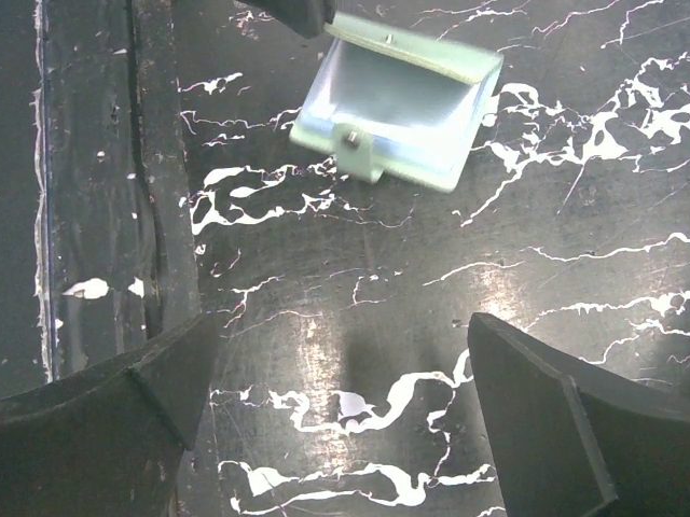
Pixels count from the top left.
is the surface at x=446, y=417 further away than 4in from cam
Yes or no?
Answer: yes
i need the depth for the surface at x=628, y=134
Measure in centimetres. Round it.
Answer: 25cm
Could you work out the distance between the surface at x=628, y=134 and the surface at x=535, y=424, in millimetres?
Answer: 219mm
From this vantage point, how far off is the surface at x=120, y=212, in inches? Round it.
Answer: 12in
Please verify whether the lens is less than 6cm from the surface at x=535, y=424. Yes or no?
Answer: no
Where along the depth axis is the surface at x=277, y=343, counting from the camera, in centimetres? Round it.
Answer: 26cm
